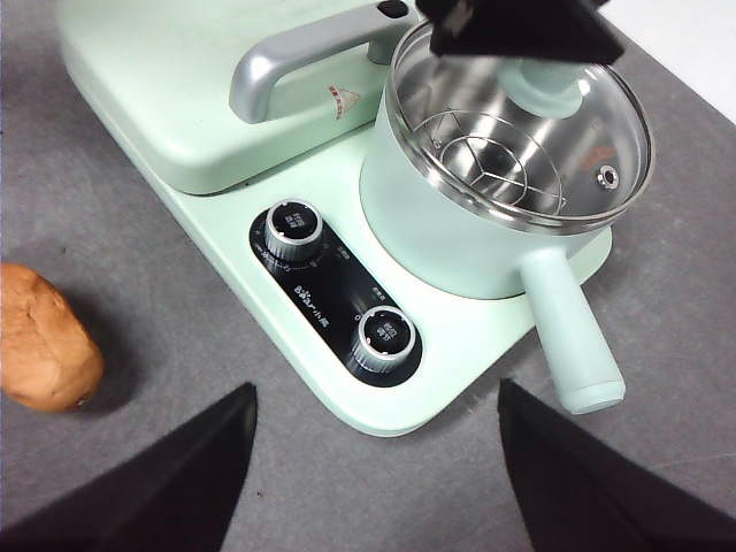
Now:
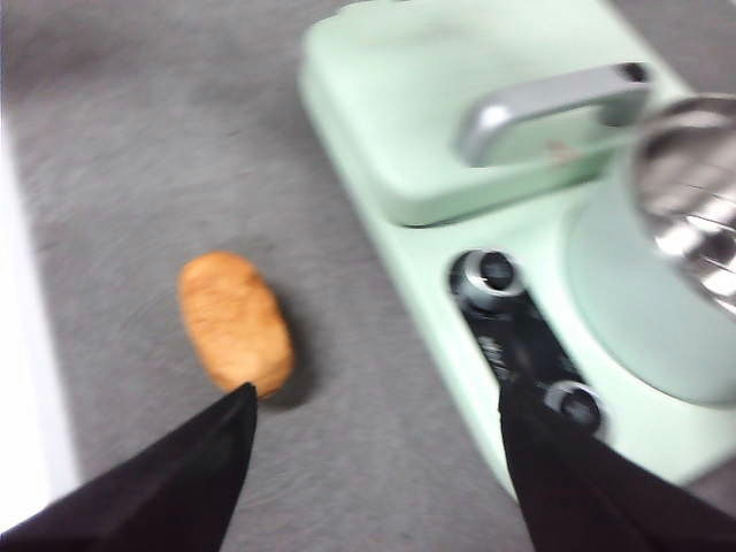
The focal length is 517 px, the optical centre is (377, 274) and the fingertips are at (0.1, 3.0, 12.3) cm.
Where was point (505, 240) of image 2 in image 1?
[306, 191]
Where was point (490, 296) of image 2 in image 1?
[296, 246]
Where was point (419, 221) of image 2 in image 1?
[212, 188]
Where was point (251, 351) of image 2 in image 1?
[47, 360]
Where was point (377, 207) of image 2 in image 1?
[165, 181]
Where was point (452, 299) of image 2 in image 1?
[259, 258]
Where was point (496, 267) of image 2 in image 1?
[298, 217]
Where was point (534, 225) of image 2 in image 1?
[333, 171]
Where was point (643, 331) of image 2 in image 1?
[432, 247]
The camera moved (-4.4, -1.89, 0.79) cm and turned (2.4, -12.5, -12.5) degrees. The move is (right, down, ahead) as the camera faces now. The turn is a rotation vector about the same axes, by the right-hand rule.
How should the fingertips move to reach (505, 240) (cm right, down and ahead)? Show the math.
In image 1: (306, 191)
Lens distortion: small
Without the rotation = (306, 191) rotated by (-2.4, 12.5, 12.5) degrees = (436, 212)
Parallax in x = 436 - 505 = -69 px
Pixels from centre = 436 - 377 = 59 px
Depth = (focal length * move right - pixels from centre * move ahead) / parallax = (517 * (-4.4) - 59 * 0.79) / (-69) = (-2274.8 - 46.61) / (-69) = -2321.41 / (-69) = 33.6 cm
Right of the camera = (x - centre x) * depth / focal length = (505 - 377) * 33.6 / 517 = 8.3 cm
Down from the camera = (y - centre y) * depth / focal length = (240 - 274) * 33.6 / 517 = -2.2 cm
From the fingertips = (right, down, depth) - fingertips = (8.3, -2.2, 33.6) - (0.1, 3.0, 12.3) = (8.2, -5.2, 21.3) cm
Would closing now pinch that exact spot? no
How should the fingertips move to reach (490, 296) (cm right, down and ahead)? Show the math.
In image 1: (296, 246)
Lens distortion: small
Without the rotation = (296, 246) rotated by (-2.4, 12.5, 12.5) degrees = (414, 263)
Parallax in x = 414 - 490 = -76 px
Pixels from centre = 414 - 377 = 37 px
Depth = (focal length * move right - pixels from centre * move ahead) / parallax = (517 * (-4.4) - 37 * 0.79) / (-76) = (-2274.8 - 29.23) / (-76) = -2304.03 / (-76) = 30.3 cm
Right of the camera = (x - centre x) * depth / focal length = (490 - 377) * 30.3 / 517 = 6.6 cm
Down from the camera = (y - centre y) * depth / focal length = (296 - 274) * 30.3 / 517 = 1.3 cm
From the fingertips = (right, down, depth) - fingertips = (6.6, 1.3, 30.3) - (0.1, 3.0, 12.3) = (6.5, -1.7, 18.0) cm
Would closing now pinch that exact spot? no
